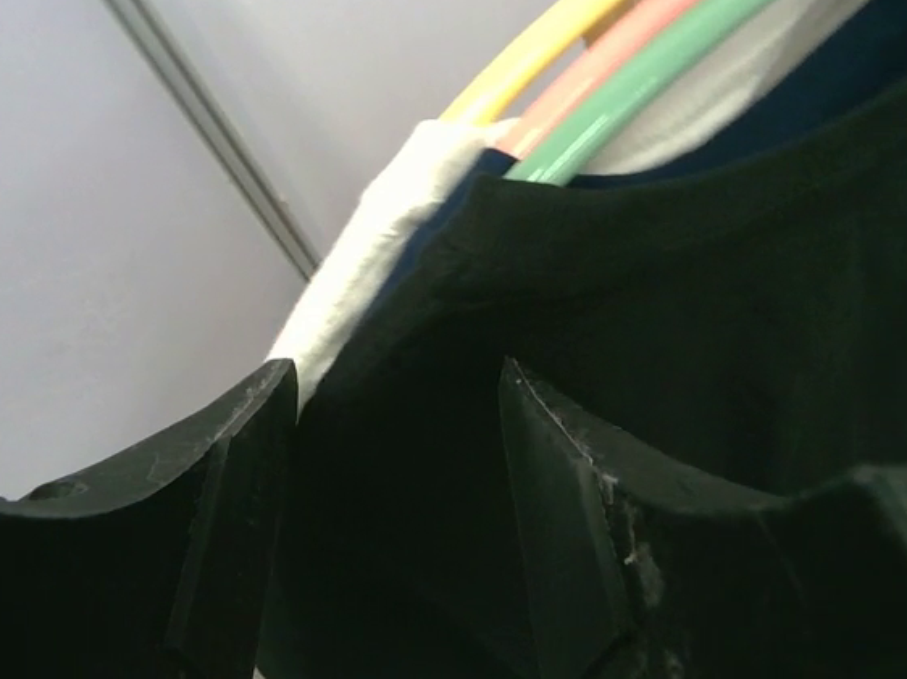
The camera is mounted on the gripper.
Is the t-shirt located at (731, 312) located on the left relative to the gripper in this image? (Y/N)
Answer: N.
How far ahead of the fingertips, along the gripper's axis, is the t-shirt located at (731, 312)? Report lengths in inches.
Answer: 0.8
